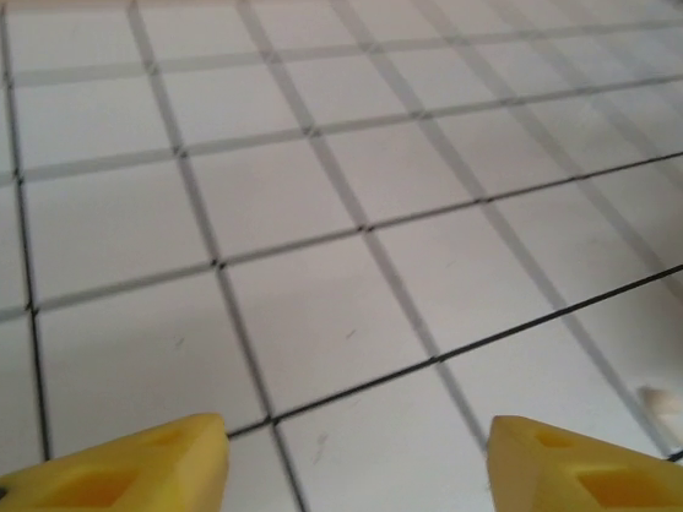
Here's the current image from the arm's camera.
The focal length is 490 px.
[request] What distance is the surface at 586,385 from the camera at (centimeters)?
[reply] 28.5 centimeters
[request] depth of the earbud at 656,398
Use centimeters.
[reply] 28.7 centimeters
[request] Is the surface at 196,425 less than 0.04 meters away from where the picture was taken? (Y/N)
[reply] N
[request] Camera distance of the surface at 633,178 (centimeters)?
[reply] 41.1 centimeters
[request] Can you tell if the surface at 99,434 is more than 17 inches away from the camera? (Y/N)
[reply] N
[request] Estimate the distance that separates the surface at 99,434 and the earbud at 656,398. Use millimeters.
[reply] 311 millimeters
